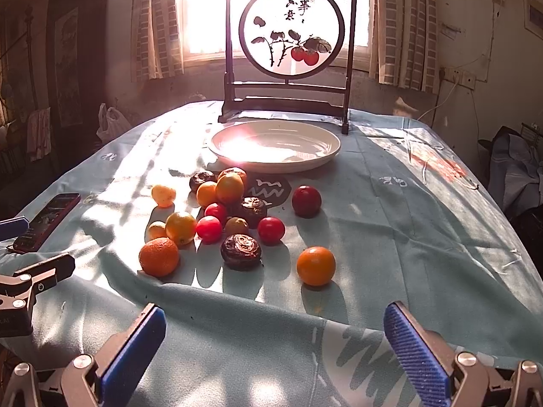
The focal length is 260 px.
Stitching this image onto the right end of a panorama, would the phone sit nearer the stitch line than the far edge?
yes
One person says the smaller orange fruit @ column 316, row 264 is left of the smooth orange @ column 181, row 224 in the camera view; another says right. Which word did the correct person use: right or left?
right
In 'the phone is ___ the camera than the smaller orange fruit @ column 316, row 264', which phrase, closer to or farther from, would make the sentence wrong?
closer to
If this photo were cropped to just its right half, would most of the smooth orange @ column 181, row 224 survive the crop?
no
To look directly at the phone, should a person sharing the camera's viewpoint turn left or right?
left
